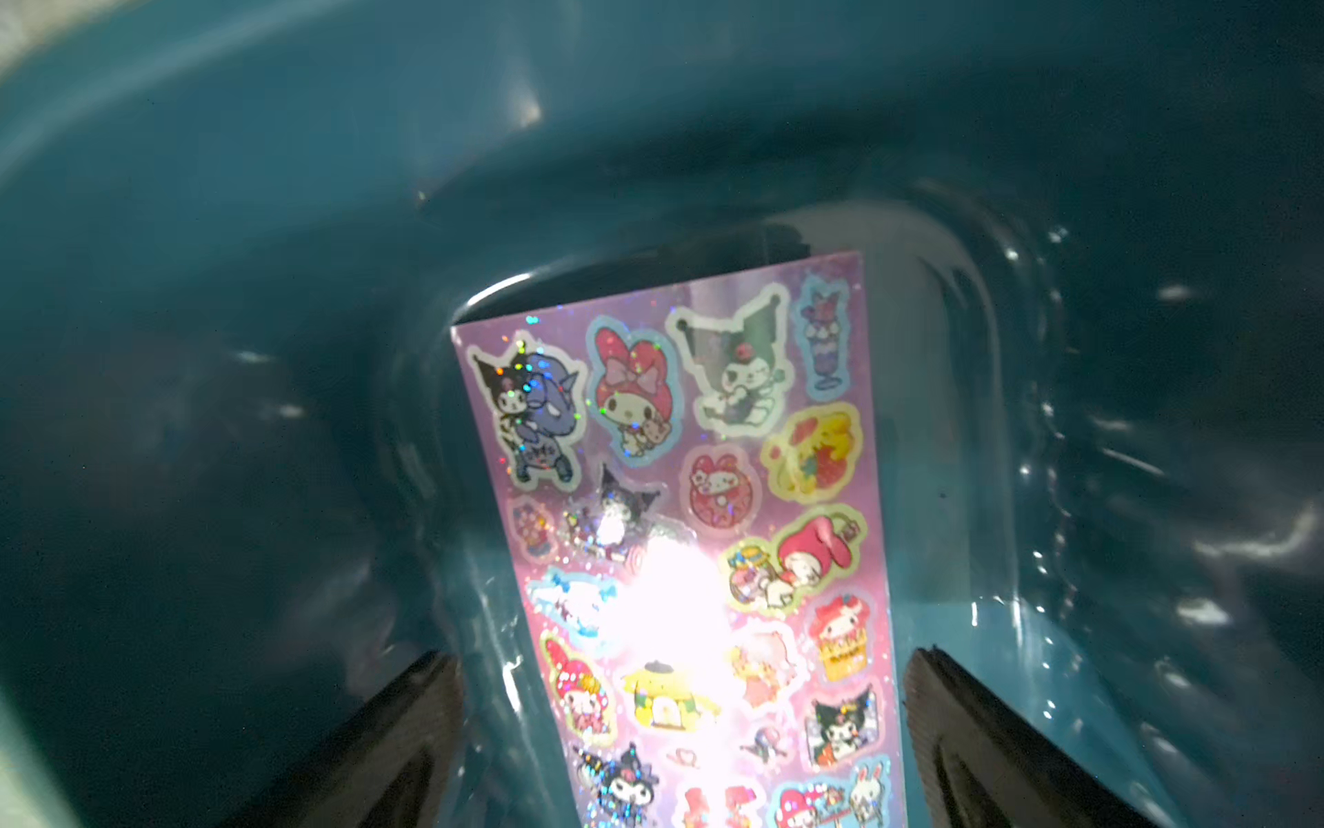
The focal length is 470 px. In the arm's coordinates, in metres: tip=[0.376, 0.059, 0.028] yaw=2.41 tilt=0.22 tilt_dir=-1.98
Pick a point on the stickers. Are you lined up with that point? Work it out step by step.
Stickers: at (666, 444)
Going straight down, the gripper lands at: (682, 614)
Error right in the image ≈ -0.004 m
Error up in the image ≈ 0.041 m
Image right, in the arm's axes = (cos(yaw), sin(yaw)) = (cos(2.41), sin(2.41)) = (-0.744, 0.668)
Image up, in the arm's axes = (-sin(yaw), cos(yaw)) = (-0.668, -0.744)
Move = error right · image right + error up · image up = -0.004 · (-0.744, 0.668) + 0.041 · (-0.668, -0.744) = (-0.024, -0.033) m
New position = tip + move = (0.376, 0.059) + (-0.024, -0.033) = (0.352, 0.026) m
Distance to move = √((-0.024)² + (-0.033)²) = 0.041 m
Lined up (within 0.02 m)? 0.041 ≥ 0.02, so no
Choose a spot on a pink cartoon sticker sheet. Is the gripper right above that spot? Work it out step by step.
Pink cartoon sticker sheet: at (676, 573)
Going straight down, the gripper lands at: (682, 614)
Error right in the image ≈ -0.002 m
Error up in the image ≈ 0.011 m
Image right, in the arm's axes = (cos(yaw), sin(yaw)) = (cos(2.41), sin(2.41)) = (-0.744, 0.668)
Image up, in the arm's axes = (-sin(yaw), cos(yaw)) = (-0.668, -0.744)
Move = error right · image right + error up · image up = -0.002 · (-0.744, 0.668) + 0.011 · (-0.668, -0.744) = (-0.006, -0.010) m
New position = tip + move = (0.376, 0.059) + (-0.006, -0.010) = (0.370, 0.049) m
Distance to move = √((-0.006)² + (-0.010)²) = 0.012 m
Lined up (within 0.02 m)? 0.012 < 0.02, so yes
